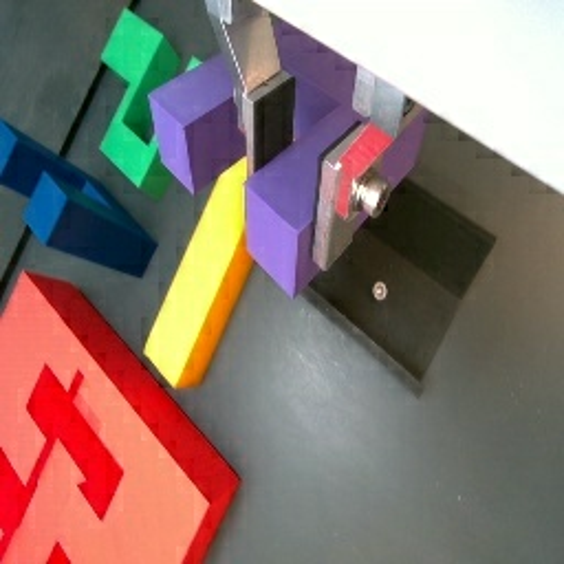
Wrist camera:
Estimate the camera's range to point [102, 417]. (Unit: mm) Answer in JSON. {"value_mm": 262}
How far is point [419, 499] from me, looking through this camera? (Unit: mm) Answer in JSON. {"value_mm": 234}
I'd like the distance from the camera to point [435, 399]. (Unit: mm) Answer in JSON. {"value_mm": 239}
Please tell me the depth of point [267, 300] as seen from the camera. (Unit: mm) Answer in JSON. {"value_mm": 286}
Which one is less deep in the scene, point [190, 516] or point [287, 426]? Answer in JSON. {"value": "point [190, 516]"}
Along the viewing direction, how far away is point [503, 228]? (Unit: mm) Answer in JSON. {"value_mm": 238}
How much distance lies between point [419, 499] and point [435, 399], point to point? (Unit: mm) Answer in JSON. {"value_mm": 52}
